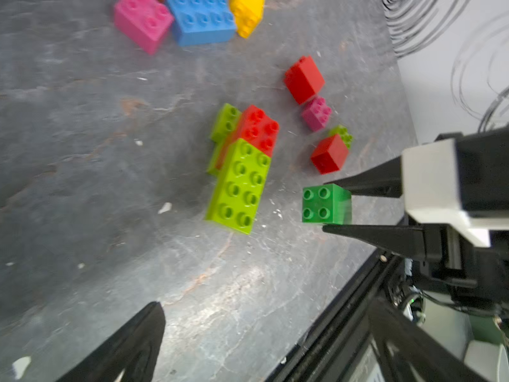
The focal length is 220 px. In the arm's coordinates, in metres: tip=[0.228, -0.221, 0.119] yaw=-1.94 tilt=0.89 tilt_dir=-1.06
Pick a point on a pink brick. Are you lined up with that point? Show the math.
Pink brick: at (142, 23)
Spot straight below the gripper: (182, 274)
Error right in the picture ≈ -0.048 m
Error up in the picture ≈ 0.186 m
Picture right, in the arm's axes = (cos(yaw), sin(yaw)) = (cos(-1.94), sin(-1.94)) = (-0.361, -0.933)
Picture up, in the arm's axes = (-sin(yaw), cos(yaw)) = (0.933, -0.361)
Move = error right × picture right + error up × picture up = -0.048 × (-0.361, -0.933) + 0.186 × (0.933, -0.361) = (0.191, -0.022) m
New position = tip + move = (0.228, -0.221) + (0.191, -0.022) = (0.419, -0.243) m
Distance to move = √(0.191² + (-0.022)²) = 0.192 m
Lined up (within 0.02 m)? 0.192 ≥ 0.02, so no
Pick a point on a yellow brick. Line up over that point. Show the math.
Yellow brick: at (246, 14)
Spot straight below the gripper: (182, 274)
Error right in the picture ≈ 0.043 m
Error up in the picture ≈ 0.247 m
Picture right, in the arm's axes = (cos(yaw), sin(yaw)) = (cos(-1.94), sin(-1.94)) = (-0.361, -0.933)
Picture up, in the arm's axes = (-sin(yaw), cos(yaw)) = (0.933, -0.361)
Move = error right × picture right + error up × picture up = 0.043 × (-0.361, -0.933) + 0.247 × (0.933, -0.361) = (0.215, -0.129) m
New position = tip + move = (0.228, -0.221) + (0.215, -0.129) = (0.443, -0.350) m
Distance to move = √(0.215² + (-0.129)²) = 0.251 m
Lined up before the move (within 0.02 m)? 0.251 ≥ 0.02, so no
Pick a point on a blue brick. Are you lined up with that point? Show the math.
Blue brick: at (203, 21)
Spot straight below the gripper: (182, 274)
Error right in the picture ≈ -0.002 m
Error up in the picture ≈ 0.213 m
Picture right, in the arm's axes = (cos(yaw), sin(yaw)) = (cos(-1.94), sin(-1.94)) = (-0.361, -0.933)
Picture up, in the arm's axes = (-sin(yaw), cos(yaw)) = (0.933, -0.361)
Move = error right × picture right + error up × picture up = -0.002 × (-0.361, -0.933) + 0.213 × (0.933, -0.361) = (0.199, -0.075) m
New position = tip + move = (0.228, -0.221) + (0.199, -0.075) = (0.427, -0.296) m
Distance to move = √(0.199² + (-0.075)²) = 0.213 m
Lined up (within 0.02 m)? 0.213 ≥ 0.02, so no
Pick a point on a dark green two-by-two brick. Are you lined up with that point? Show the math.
Dark green two-by-two brick: at (316, 203)
Spot straight below the gripper: (182, 274)
Error right in the picture ≈ 0.090 m
Error up in the picture ≈ 0.057 m
Picture right, in the arm's axes = (cos(yaw), sin(yaw)) = (cos(-1.94), sin(-1.94)) = (-0.361, -0.933)
Picture up, in the arm's axes = (-sin(yaw), cos(yaw)) = (0.933, -0.361)
Move = error right × picture right + error up × picture up = 0.090 × (-0.361, -0.933) + 0.057 × (0.933, -0.361) = (0.021, -0.105) m
New position = tip + move = (0.228, -0.221) + (0.021, -0.105) = (0.249, -0.326) m
Distance to move = √(0.021² + (-0.105)²) = 0.107 m
Lined up (within 0.02 m)? 0.107 ≥ 0.02, so no
